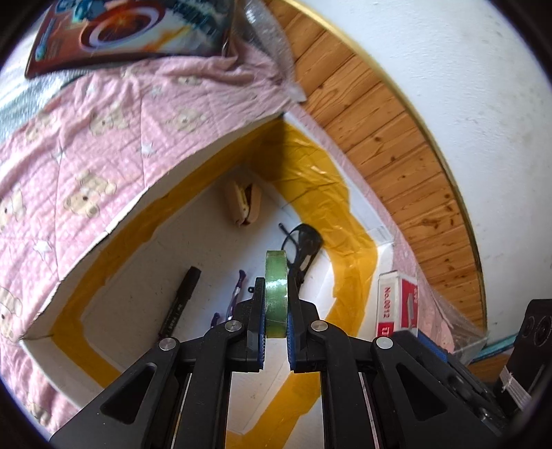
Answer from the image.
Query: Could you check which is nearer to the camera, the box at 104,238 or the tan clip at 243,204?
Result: The box.
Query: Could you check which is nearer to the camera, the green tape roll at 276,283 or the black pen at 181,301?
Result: The green tape roll.
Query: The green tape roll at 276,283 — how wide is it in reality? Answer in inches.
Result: Roughly 0.4 inches.
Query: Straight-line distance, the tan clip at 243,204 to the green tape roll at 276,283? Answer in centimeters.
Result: Roughly 17.7 centimeters.
